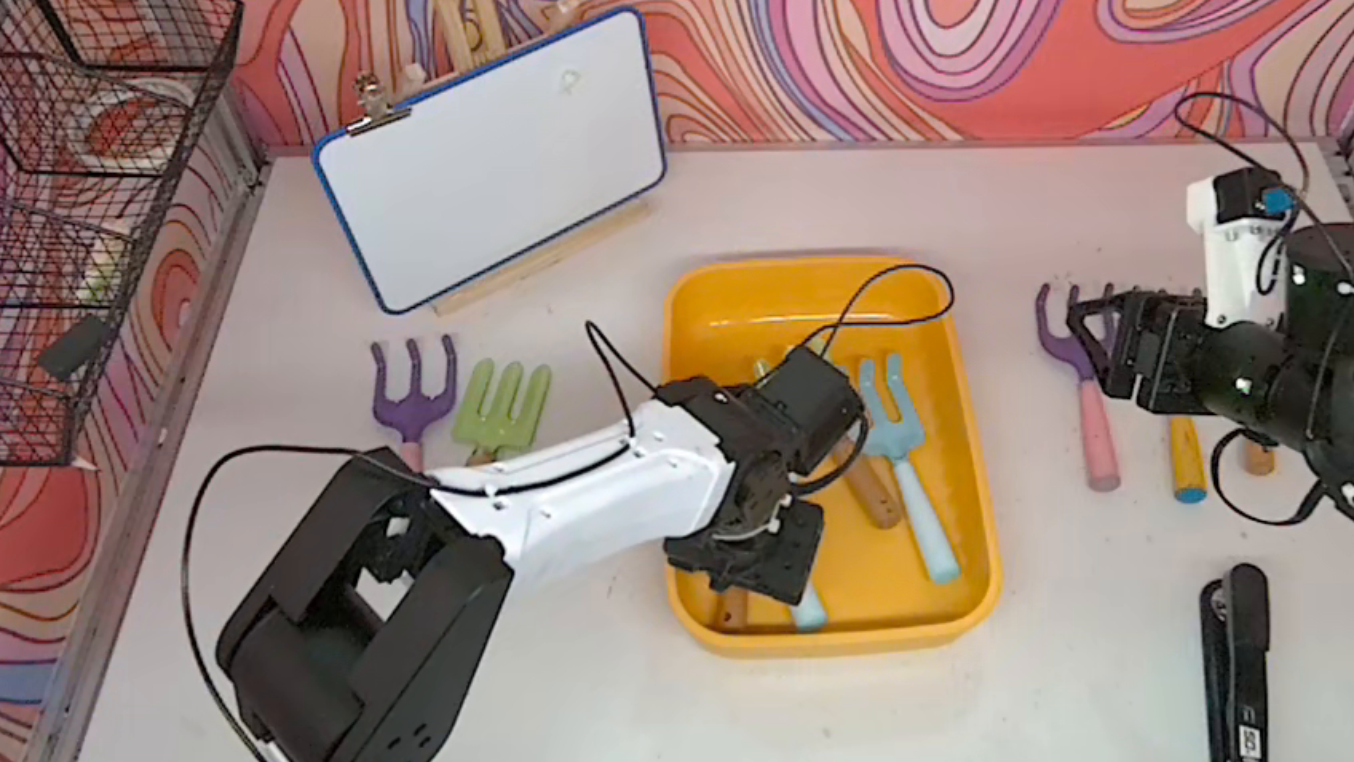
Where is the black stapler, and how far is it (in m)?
(1236, 604), 0.866 m
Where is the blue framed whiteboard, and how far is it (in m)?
(415, 189), 0.928 m
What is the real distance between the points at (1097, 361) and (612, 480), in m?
0.315
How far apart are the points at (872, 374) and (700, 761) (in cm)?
34.7
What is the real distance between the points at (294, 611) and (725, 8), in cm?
77.7
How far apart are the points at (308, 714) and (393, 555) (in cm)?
7.7
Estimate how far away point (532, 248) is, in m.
1.102
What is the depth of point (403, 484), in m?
0.504
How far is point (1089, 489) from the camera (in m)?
0.971
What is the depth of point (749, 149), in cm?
126.2
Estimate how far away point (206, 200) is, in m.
1.210
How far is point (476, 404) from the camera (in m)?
1.032
